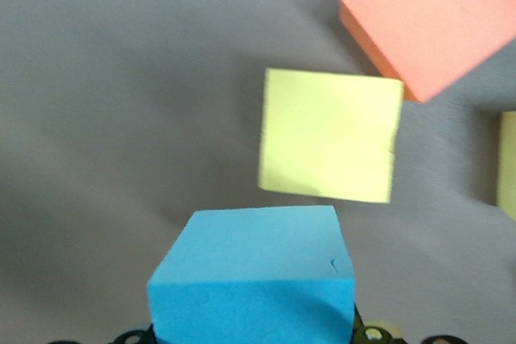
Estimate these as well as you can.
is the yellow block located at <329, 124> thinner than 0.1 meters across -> Yes
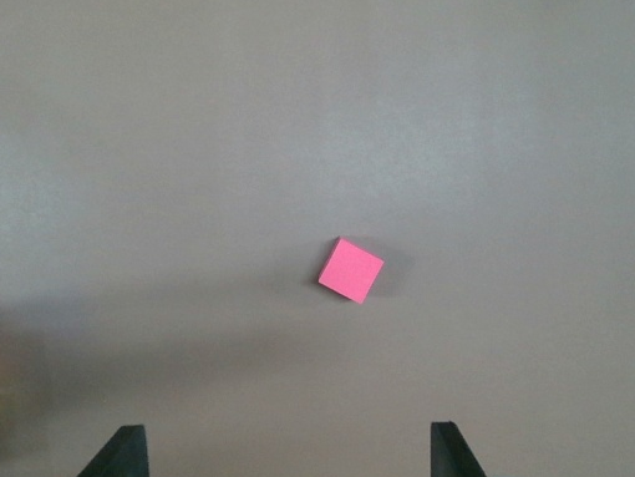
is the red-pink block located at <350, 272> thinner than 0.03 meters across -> No
